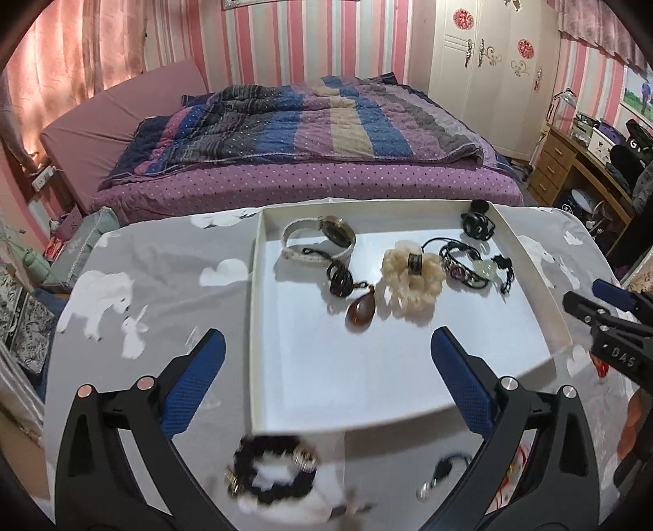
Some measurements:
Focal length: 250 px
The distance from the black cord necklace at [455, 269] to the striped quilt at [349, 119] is 46.0 inches.
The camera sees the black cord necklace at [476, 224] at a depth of 11.5 inches.
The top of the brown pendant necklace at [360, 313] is 1.0 inches above the tabletop.
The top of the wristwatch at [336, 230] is 1.6 inches above the tabletop.
